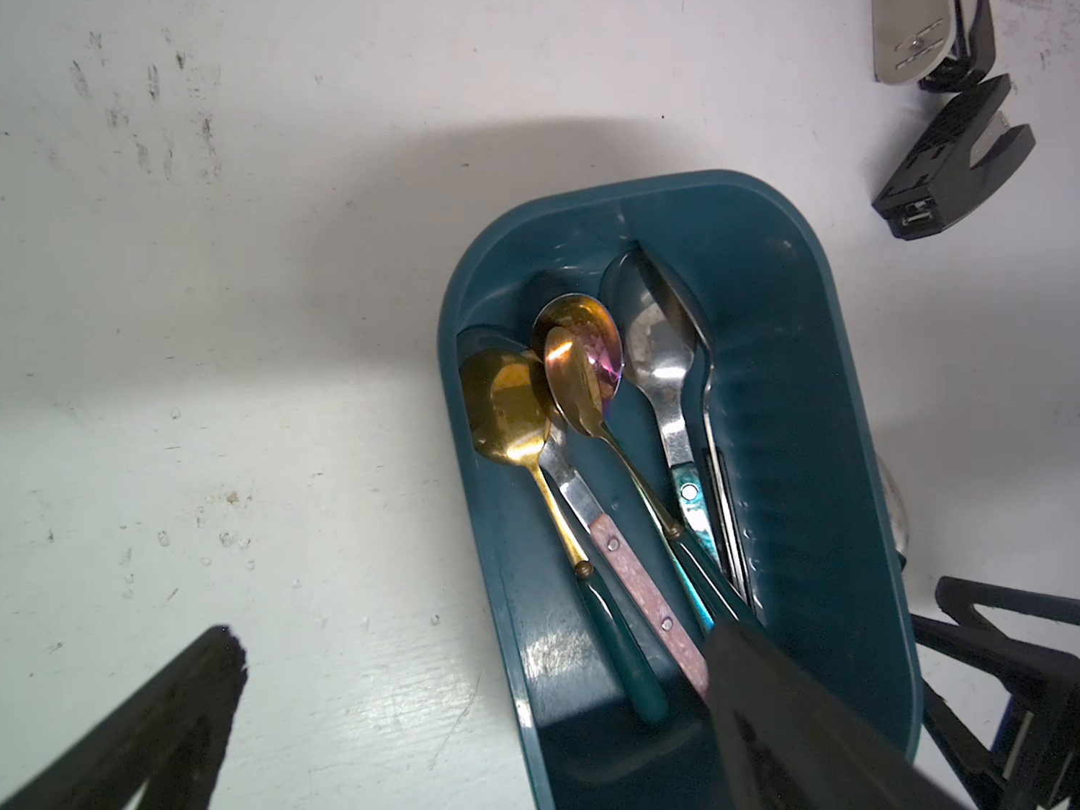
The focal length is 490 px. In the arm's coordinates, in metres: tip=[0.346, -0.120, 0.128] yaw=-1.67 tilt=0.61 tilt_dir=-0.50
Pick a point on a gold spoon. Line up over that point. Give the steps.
Gold spoon: at (503, 407)
Where the gripper would land: (407, 520)
Gap right in the image ≈ 0.038 m
Gap up in the image ≈ 0.046 m
Image right, in the arm's axes = (cos(yaw), sin(yaw)) = (cos(-1.67), sin(-1.67)) = (-0.099, -0.995)
Image up, in the arm's axes = (-sin(yaw), cos(yaw)) = (0.995, -0.099)
Move = gap right · image right + gap up · image up = 0.038 · (-0.099, -0.995) + 0.046 · (0.995, -0.099) = (0.042, -0.042) m
Goal = tip + move = (0.346, -0.120) + (0.042, -0.042) = (0.388, -0.162) m
Distance to move = √(0.042² + (-0.042)²) = 0.059 m
Lined up already (within 0.02 m)? 0.059 ≥ 0.02, so no
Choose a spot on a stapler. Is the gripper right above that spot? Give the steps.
Stapler: at (917, 12)
Where the gripper would land: (407, 520)
Gap right in the image ≈ 0.294 m
Gap up in the image ≈ 0.264 m
Image right, in the arm's axes = (cos(yaw), sin(yaw)) = (cos(-1.67), sin(-1.67)) = (-0.099, -0.995)
Image up, in the arm's axes = (-sin(yaw), cos(yaw)) = (0.995, -0.099)
Move = gap right · image right + gap up · image up = 0.294 · (-0.099, -0.995) + 0.264 · (0.995, -0.099) = (0.234, -0.319) m
Goal = tip + move = (0.346, -0.120) + (0.234, -0.319) = (0.580, -0.439) m
Distance to move = √(0.234² + (-0.319)²) = 0.396 m
Lined up (within 0.02 m)? 0.396 ≥ 0.02, so no
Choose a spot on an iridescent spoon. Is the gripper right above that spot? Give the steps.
Iridescent spoon: at (585, 366)
Where the gripper would land: (407, 520)
Gap right in the image ≈ 0.072 m
Gap up in the image ≈ 0.062 m
Image right, in the arm's axes = (cos(yaw), sin(yaw)) = (cos(-1.67), sin(-1.67)) = (-0.099, -0.995)
Image up, in the arm's axes = (-sin(yaw), cos(yaw)) = (0.995, -0.099)
Move = gap right · image right + gap up · image up = 0.072 · (-0.099, -0.995) + 0.062 · (0.995, -0.099) = (0.055, -0.078) m
Goal = tip + move = (0.346, -0.120) + (0.055, -0.078) = (0.401, -0.198) m
Distance to move = √(0.055² + (-0.078)²) = 0.095 m
Lined up (within 0.02 m)? 0.095 ≥ 0.02, so no
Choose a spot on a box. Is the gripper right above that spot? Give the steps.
Box: at (791, 394)
Where the gripper would land: (407, 520)
Gap right in the image ≈ 0.167 m
Gap up in the image ≈ 0.051 m
Image right, in the arm's axes = (cos(yaw), sin(yaw)) = (cos(-1.67), sin(-1.67)) = (-0.099, -0.995)
Image up, in the arm's axes = (-sin(yaw), cos(yaw)) = (0.995, -0.099)
Move = gap right · image right + gap up · image up = 0.167 · (-0.099, -0.995) + 0.051 · (0.995, -0.099) = (0.034, -0.171) m
Goal = tip + move = (0.346, -0.120) + (0.034, -0.171) = (0.380, -0.291) m
Distance to move = √(0.034² + (-0.171)²) = 0.174 m
Lined up (within 0.02 m)? 0.174 ≥ 0.02, so no
